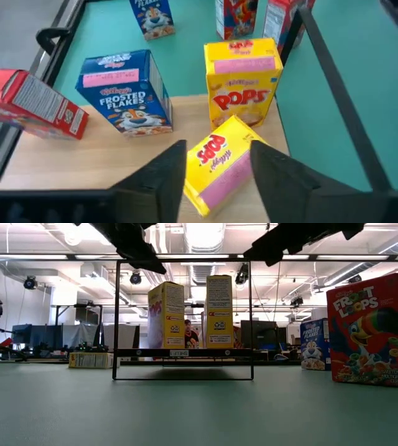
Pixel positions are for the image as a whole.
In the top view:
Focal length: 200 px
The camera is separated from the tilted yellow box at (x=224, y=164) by 13.8cm.
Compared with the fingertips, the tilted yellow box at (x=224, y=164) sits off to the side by 0.6cm to the right.
